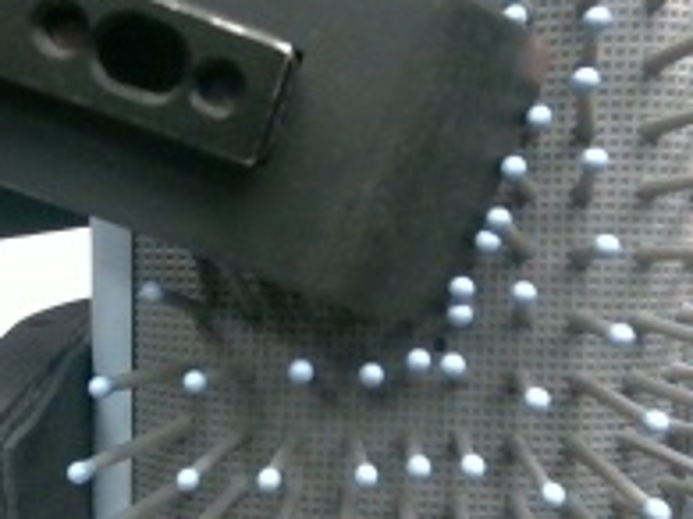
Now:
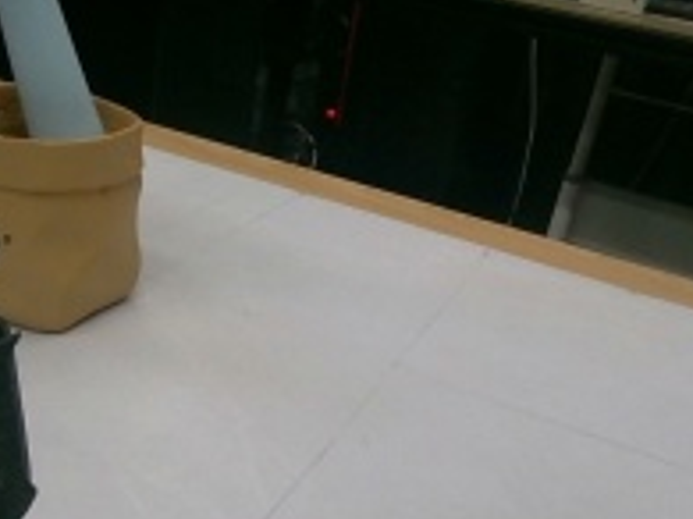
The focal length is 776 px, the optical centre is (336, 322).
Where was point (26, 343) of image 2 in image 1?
out of view
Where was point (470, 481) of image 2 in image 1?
out of view
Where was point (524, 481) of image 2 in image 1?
out of view
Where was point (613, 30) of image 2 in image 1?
out of view
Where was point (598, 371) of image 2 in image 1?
out of view
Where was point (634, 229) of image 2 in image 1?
out of view
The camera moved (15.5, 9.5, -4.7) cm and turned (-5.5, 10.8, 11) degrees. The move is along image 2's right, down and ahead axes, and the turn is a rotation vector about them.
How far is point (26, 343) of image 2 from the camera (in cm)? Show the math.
Same point in image 1: out of view, so can't triangulate
Estimated depth ≈ 29.0 cm
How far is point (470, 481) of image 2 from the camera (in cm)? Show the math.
Same point in image 1: out of view, so can't triangulate
Estimated depth ≈ 25.4 cm
